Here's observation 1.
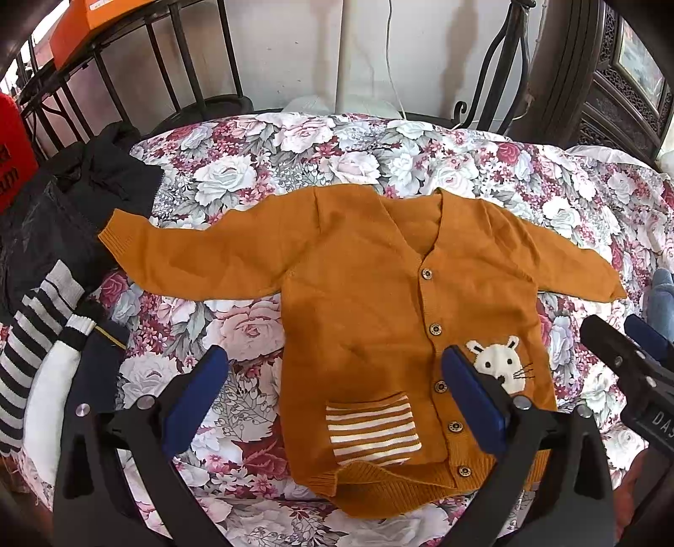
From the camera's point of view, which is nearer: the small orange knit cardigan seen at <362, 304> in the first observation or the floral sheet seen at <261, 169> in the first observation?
the small orange knit cardigan

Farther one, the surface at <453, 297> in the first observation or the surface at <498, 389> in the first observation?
the surface at <453, 297> in the first observation

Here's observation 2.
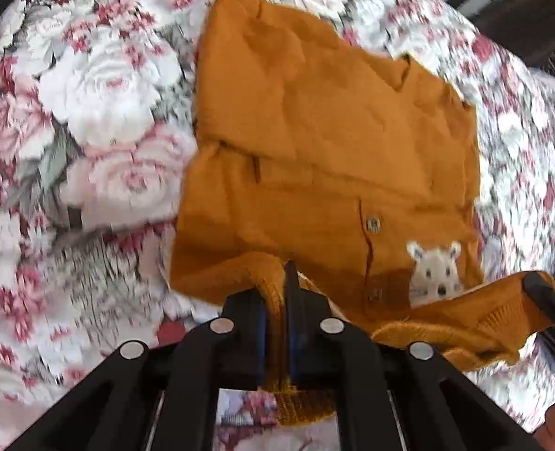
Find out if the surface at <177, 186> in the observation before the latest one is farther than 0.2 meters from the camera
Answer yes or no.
yes

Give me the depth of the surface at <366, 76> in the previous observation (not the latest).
0.602 meters

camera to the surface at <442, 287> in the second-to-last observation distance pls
0.260 meters

